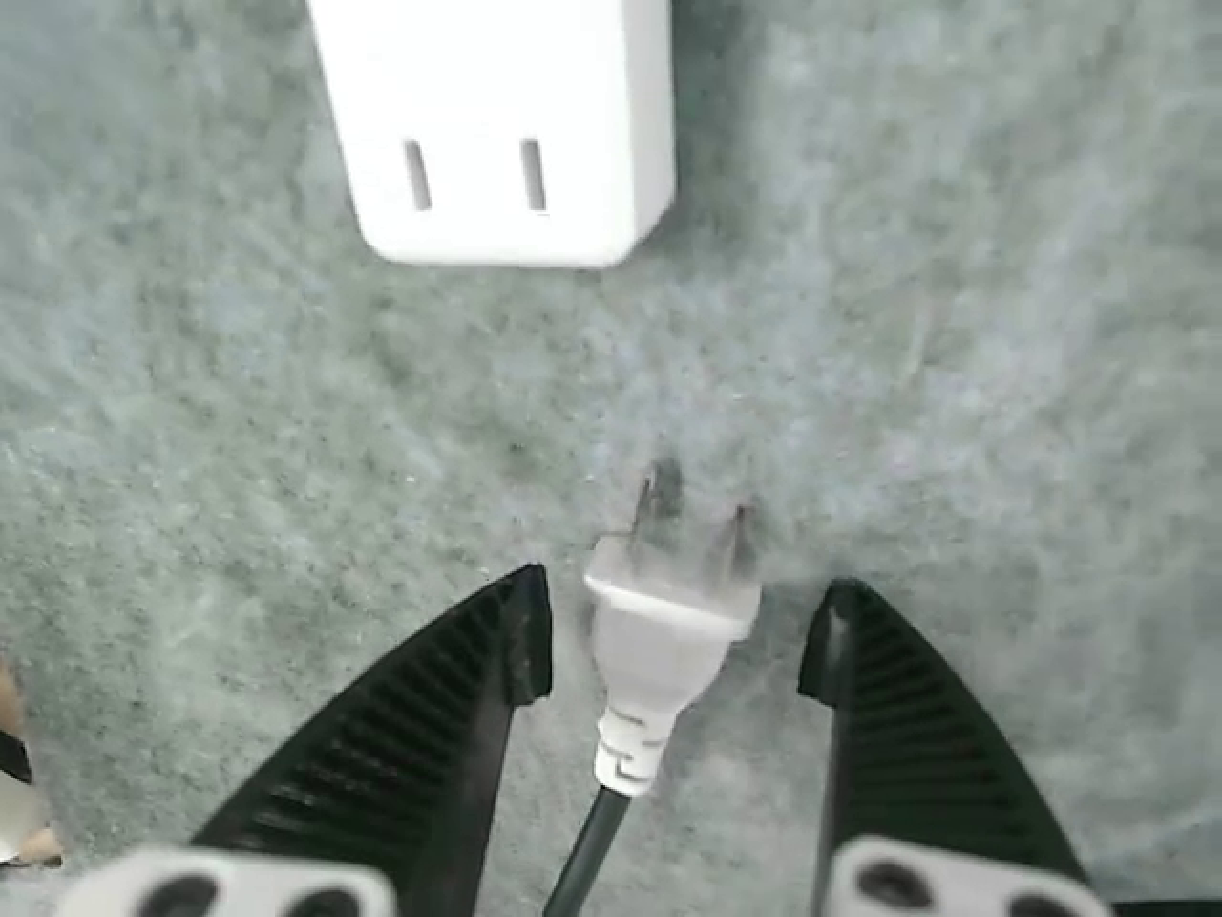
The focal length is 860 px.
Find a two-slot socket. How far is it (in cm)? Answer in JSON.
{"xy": [503, 127], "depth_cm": 8.2}
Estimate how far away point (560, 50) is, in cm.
7.8
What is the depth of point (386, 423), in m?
0.127
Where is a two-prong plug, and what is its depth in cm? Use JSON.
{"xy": [659, 621], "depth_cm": 12.5}
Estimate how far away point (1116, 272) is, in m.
0.092
